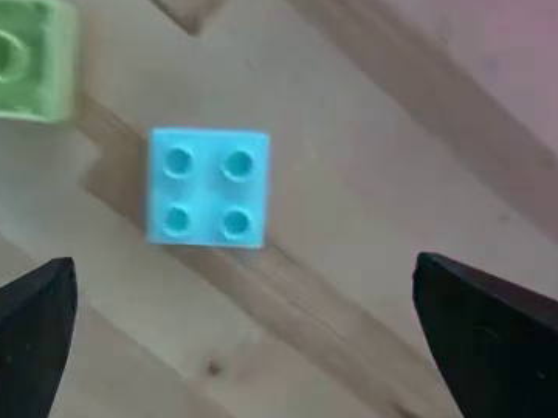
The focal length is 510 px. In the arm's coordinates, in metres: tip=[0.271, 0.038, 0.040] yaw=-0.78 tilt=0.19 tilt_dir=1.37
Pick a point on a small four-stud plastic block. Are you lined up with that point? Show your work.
Small four-stud plastic block: pixel (205, 188)
Where the gripper would land: (260, 242)
Offset right in the picture: about -0.015 m
Offset up in the picture: about 0.015 m
Picture right, in the arm's axes = (cos(yaw), sin(yaw)) = (cos(-0.78), sin(-0.78)) = (0.711, -0.703)
Picture up, in the arm's axes = (-sin(yaw), cos(yaw)) = (0.703, 0.711)
Move = offset right * picture right + offset up * picture up = -0.015 * (0.711, -0.703) + 0.015 * (0.703, 0.711) = (0.000, 0.021) m
New position = tip + move = (0.271, 0.038) + (0.000, 0.021) = (0.271, 0.059) m
Distance to move = sqrt(0.000^2 + 0.021^2) = 0.021 m
Lined up (within 0.02 m)? 0.021 >= 0.02, so no
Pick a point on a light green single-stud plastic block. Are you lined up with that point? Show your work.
Light green single-stud plastic block: pixel (2, 53)
Where the gripper would land: (260, 242)
Offset right in the picture: about -0.068 m
Offset up in the picture: about 0.051 m
Picture right, in the arm's axes = (cos(yaw), sin(yaw)) = (cos(-0.78), sin(-0.78)) = (0.711, -0.703)
Picture up, in the arm's axes = (-sin(yaw), cos(yaw)) = (0.703, 0.711)
Move = offset right * picture right + offset up * picture up = -0.068 * (0.711, -0.703) + 0.051 * (0.703, 0.711) = (-0.012, 0.084) m
New position = tip + move = (0.271, 0.038) + (-0.012, 0.084) = (0.259, 0.122) m
Distance to move = sqrt((-0.012)^2 + 0.084^2) = 0.085 m
Lined up (within 0.02 m)? 0.085 >= 0.02, so no
